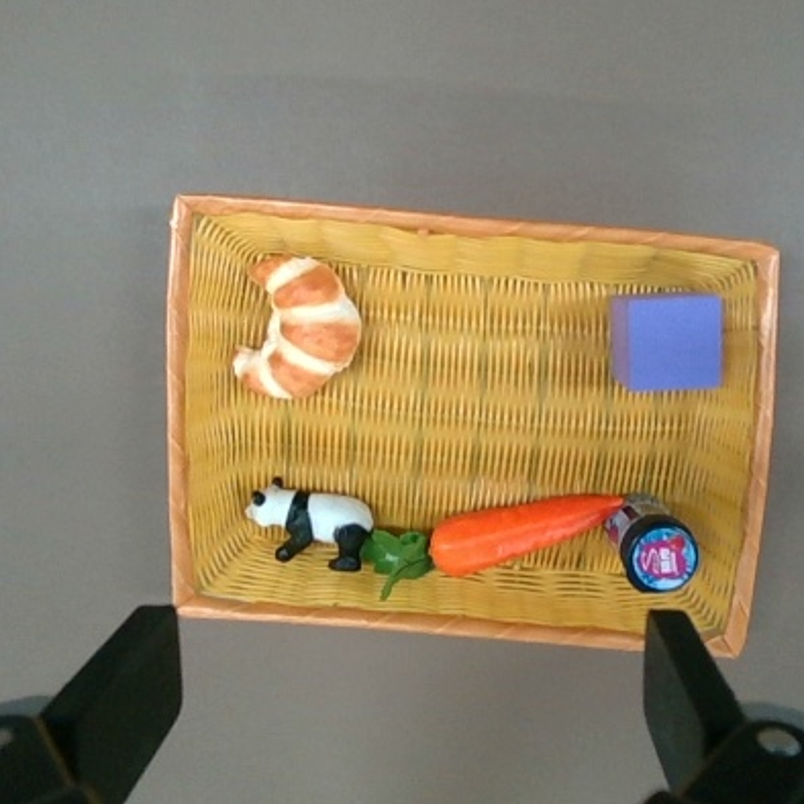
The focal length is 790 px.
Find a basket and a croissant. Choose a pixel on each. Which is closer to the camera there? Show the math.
Basket: pixel (480, 398), depth ≈ 58.0 cm
Croissant: pixel (313, 339), depth ≈ 52.3 cm
Comparison: 52.3 < 58.0
Closer: croissant
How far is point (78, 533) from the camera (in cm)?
59.6
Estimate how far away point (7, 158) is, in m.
0.563
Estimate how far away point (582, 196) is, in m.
0.569
